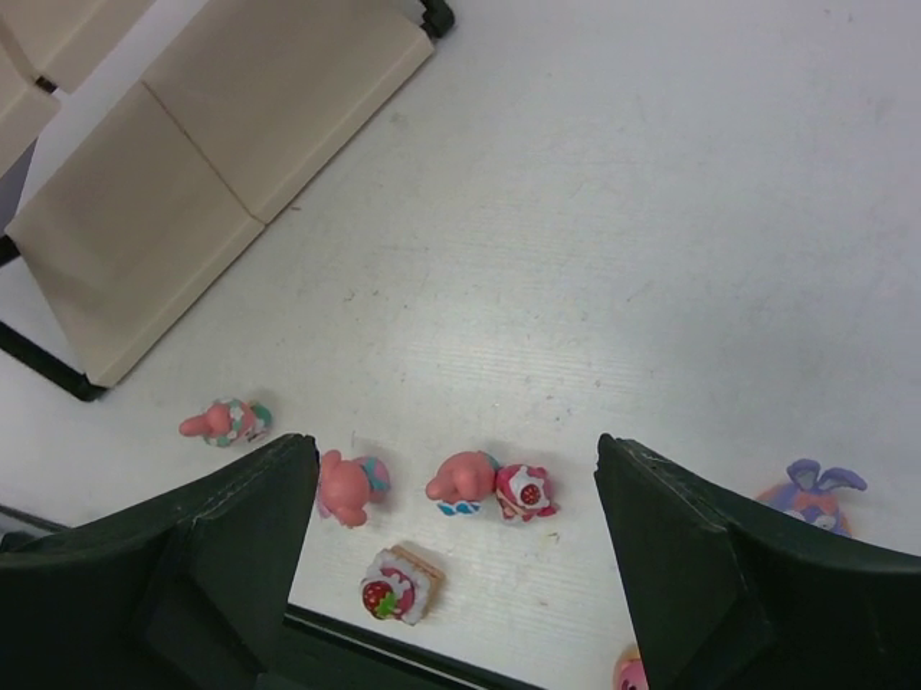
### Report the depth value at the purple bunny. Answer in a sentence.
The purple bunny has a depth from the camera of 32.5 centimeters.

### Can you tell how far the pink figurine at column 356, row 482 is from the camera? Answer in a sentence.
The distance between the camera and the pink figurine at column 356, row 482 comes out to 42.0 centimeters.

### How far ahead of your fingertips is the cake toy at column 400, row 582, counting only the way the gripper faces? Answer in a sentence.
Only counting the approach direction, the cake toy at column 400, row 582 is forward of the fingertip plane by 4.6 centimeters.

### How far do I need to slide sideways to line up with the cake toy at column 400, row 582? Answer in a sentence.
Measured sideways from the fingers, the position of the cake toy at column 400, row 582 is 3.7 centimeters to the left.

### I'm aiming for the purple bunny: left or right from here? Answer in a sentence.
To center on the purple bunny, the arm must translate right.

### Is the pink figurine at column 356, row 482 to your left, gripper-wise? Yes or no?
Yes

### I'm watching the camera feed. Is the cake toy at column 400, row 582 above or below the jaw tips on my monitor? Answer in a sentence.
In the image, the cake toy at column 400, row 582 is below the jaw tips.

